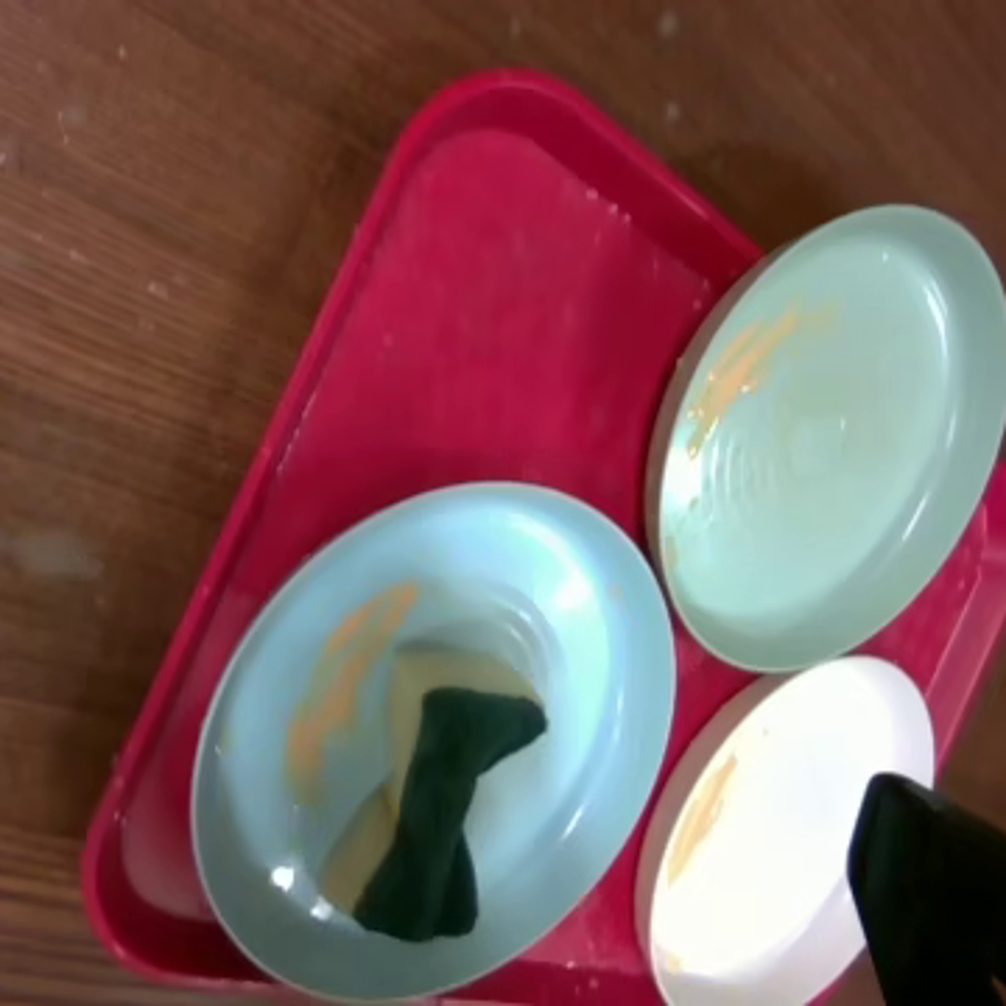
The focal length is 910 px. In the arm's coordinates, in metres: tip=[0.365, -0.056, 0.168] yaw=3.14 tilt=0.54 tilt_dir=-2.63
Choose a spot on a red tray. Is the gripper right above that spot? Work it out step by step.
Red tray: at (540, 269)
Going straight down, the gripper lands at: (99, 510)
Offset right in the picture ≈ 0.143 m
Offset up in the picture ≈ 0.068 m
Picture right, in the arm's axes = (cos(yaw), sin(yaw)) = (cos(3.14), sin(3.14)) = (-1.000, 0.002)
Picture up, in the arm's axes = (-sin(yaw), cos(yaw)) = (-0.002, -1.000)
Move = offset right × picture right + offset up × picture up = 0.143 × (-1.000, 0.002) + 0.068 × (-0.002, -1.000) = (-0.143, -0.068) m
Goal = tip + move = (0.365, -0.056) + (-0.143, -0.068) = (0.222, -0.124) m
Distance to move = √((-0.143)² + (-0.068)²) = 0.158 m
Lined up (within 0.02 m)? 0.158 ≥ 0.02, so no
